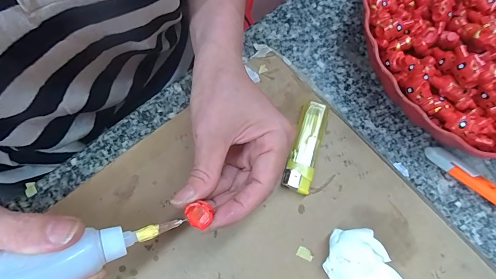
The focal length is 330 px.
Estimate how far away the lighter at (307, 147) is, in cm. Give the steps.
Edges: (316, 102), (294, 190)
Physical span ≈ 7.7 cm
Span in pixels = √((316 - 294)² + (190 - 102)²) = 91 px
Depth = focal length × physical span / span in pixels = 330 × 7.7 / 91 = 27.9 cm
